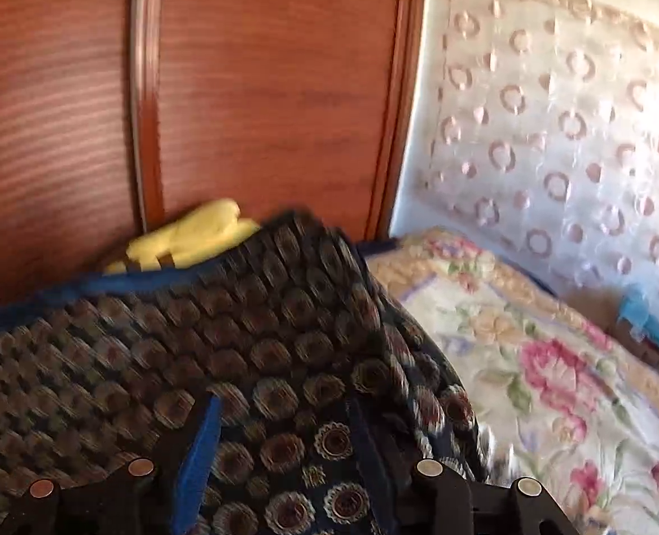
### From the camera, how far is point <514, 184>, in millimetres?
roughly 1527 millimetres

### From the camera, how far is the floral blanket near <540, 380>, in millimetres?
roughly 625 millimetres

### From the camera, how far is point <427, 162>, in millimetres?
roughly 1844 millimetres

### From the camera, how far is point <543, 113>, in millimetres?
roughly 1319 millimetres

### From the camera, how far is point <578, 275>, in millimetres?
roughly 1368 millimetres

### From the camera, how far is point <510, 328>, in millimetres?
roughly 763 millimetres

